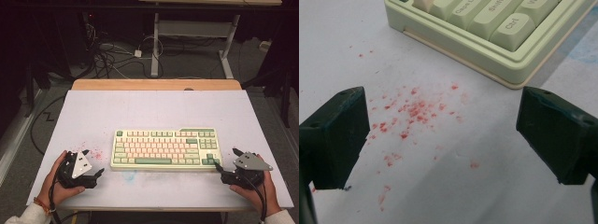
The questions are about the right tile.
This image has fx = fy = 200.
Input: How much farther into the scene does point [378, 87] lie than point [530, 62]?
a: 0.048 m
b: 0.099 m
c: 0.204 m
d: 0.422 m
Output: a
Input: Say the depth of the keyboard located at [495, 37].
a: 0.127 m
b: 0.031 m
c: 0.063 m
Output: a
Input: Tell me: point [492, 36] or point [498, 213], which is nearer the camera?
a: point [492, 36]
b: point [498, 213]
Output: b
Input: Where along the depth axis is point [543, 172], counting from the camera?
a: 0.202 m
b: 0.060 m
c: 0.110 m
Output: c
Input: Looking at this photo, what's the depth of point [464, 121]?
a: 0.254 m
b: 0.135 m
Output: b
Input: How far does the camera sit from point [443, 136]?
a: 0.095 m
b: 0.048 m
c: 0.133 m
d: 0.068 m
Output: c
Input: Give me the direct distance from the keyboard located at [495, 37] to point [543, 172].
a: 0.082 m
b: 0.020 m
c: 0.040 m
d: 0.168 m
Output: a
